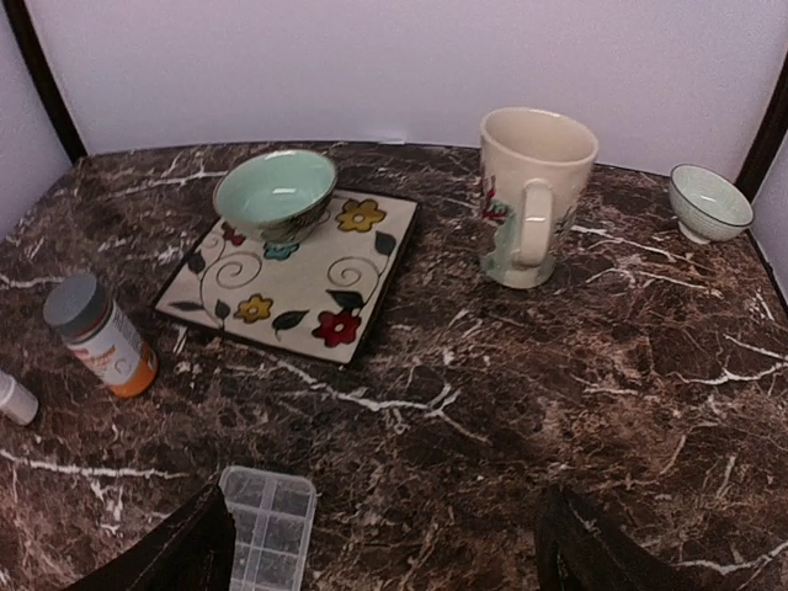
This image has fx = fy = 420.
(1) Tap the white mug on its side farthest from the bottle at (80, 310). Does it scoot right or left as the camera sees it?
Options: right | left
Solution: left
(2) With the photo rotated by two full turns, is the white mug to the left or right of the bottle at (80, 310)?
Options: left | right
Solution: right
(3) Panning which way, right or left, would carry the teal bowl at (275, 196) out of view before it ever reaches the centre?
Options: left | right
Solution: right
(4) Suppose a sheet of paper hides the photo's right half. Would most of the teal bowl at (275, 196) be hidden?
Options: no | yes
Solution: no
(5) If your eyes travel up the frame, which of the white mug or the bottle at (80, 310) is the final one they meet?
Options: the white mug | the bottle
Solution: the white mug
